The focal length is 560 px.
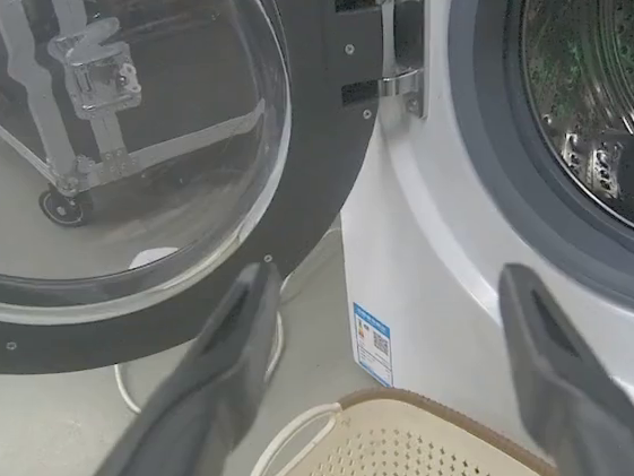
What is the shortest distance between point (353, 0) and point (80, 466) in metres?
0.63

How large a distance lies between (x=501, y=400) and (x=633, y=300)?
0.604ft

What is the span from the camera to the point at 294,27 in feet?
1.31

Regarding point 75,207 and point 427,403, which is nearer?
point 75,207

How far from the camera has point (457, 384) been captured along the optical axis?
22.27 inches

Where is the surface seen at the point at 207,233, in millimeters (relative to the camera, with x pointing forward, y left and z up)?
(392, 76, 3)

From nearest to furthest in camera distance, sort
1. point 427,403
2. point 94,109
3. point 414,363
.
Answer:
point 94,109, point 427,403, point 414,363

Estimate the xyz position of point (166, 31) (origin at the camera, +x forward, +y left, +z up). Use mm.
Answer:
(336, 88, 122)

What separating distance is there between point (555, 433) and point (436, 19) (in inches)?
16.26

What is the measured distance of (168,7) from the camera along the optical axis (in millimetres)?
331

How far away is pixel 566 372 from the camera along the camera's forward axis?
76 mm

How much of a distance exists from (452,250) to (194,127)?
26.4cm

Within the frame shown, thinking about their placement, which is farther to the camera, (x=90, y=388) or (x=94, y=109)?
(x=90, y=388)

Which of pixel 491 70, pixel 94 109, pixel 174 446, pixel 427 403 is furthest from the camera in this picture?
pixel 427 403

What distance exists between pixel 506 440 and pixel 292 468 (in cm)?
19.8

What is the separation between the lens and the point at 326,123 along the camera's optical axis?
17.49 inches

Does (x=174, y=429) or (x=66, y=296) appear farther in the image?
(x=66, y=296)

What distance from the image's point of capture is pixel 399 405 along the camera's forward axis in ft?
1.78

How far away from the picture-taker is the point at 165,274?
1.280ft

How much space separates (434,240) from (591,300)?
0.15m

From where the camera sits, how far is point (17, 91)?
13.41 inches

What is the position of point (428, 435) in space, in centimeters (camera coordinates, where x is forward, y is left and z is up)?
(54.0, -11.1, -19.9)

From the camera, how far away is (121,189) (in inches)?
14.85
